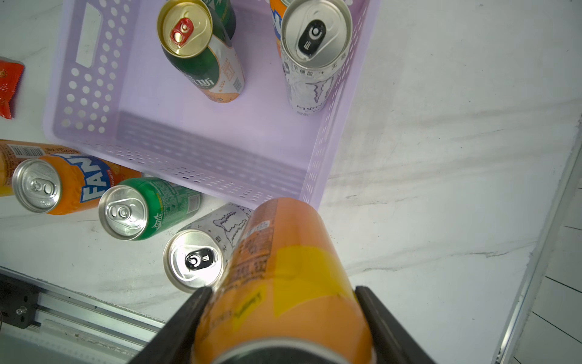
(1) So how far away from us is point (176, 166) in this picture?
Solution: 28.8 centimetres
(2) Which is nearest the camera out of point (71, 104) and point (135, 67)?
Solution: point (71, 104)
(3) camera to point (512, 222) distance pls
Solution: 29.6 centimetres
